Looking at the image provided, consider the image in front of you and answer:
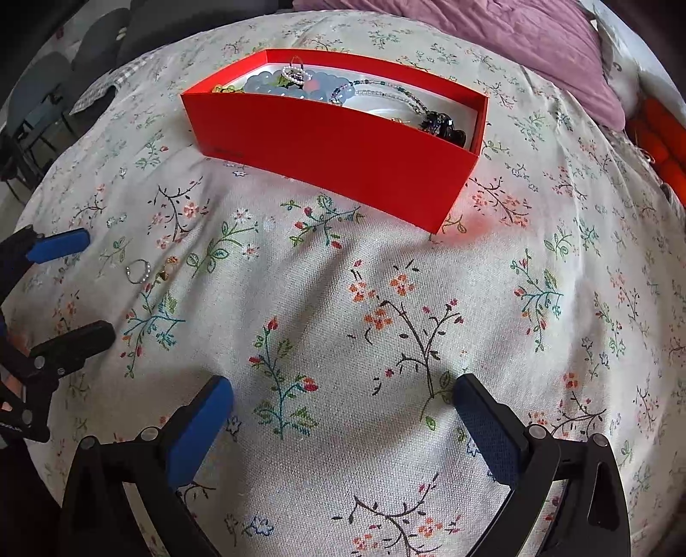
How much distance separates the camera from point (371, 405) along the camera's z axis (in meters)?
0.099

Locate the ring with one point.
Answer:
(138, 271)

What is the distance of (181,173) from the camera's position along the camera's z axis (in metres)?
0.143

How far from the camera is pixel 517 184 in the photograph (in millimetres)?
154

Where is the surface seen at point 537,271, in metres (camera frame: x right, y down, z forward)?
(0.113, -0.018, 0.124)

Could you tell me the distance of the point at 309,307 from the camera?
115 mm

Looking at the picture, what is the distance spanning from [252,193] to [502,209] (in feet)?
0.510

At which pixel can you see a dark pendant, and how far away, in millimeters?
[441, 122], 97 millimeters

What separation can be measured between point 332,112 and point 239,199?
7.2cm

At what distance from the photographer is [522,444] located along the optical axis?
2.19 inches

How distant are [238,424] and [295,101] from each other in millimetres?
145

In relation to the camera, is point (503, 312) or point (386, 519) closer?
point (386, 519)

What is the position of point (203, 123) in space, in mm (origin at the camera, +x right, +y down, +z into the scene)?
(-92, -116, 125)

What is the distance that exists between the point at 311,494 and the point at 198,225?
0.145m

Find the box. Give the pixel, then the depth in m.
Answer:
(343, 158), 0.116 m

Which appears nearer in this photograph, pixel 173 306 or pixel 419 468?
pixel 419 468

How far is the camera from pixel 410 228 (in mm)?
132

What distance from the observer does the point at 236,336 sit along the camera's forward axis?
11.1 cm

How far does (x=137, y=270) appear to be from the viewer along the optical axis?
120 mm
